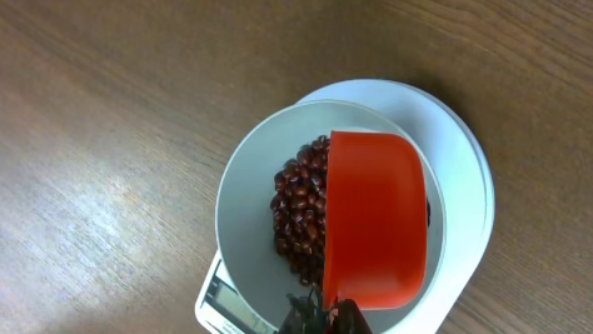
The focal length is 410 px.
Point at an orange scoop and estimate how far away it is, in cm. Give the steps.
Location: (375, 252)
Edge pixels: (373, 310), (379, 135)
Size in pixels = √((379 − 373)² + (310 − 135)²) = 175 px
Actual size ≈ 5.2 cm
Depth = focal length × actual size ÷ size in pixels = 410 × 5.2 ÷ 175 = 12.2 cm
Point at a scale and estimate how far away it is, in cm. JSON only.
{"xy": [423, 115], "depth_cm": 22.7}
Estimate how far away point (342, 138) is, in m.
0.126
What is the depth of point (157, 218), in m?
0.338
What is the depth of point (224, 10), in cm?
31.9
